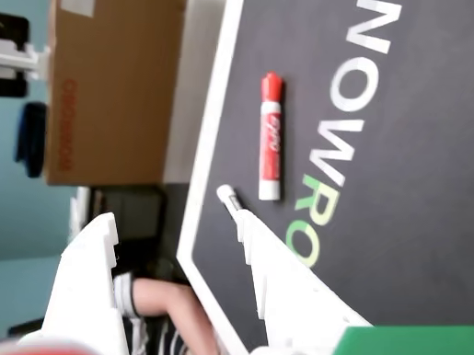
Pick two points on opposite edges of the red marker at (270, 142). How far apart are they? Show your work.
True size ≈ 12.3 cm
Endpoints: (269, 200), (272, 72)
Size in the image = sqrt((272 - 269)^2 + (200 - 72)^2) = 128 px
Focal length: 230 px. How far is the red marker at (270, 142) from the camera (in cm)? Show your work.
Depth = focal length * true size / size in the image = 230 * 12.3 / 128 = 22.1 cm
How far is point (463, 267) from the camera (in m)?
0.113
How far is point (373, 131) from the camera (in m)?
0.153
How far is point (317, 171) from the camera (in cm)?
18.9
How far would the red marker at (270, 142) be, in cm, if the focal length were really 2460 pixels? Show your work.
Depth = focal length * true size / size in the image = 2460 * 12.3 / 128 = 236.4 cm
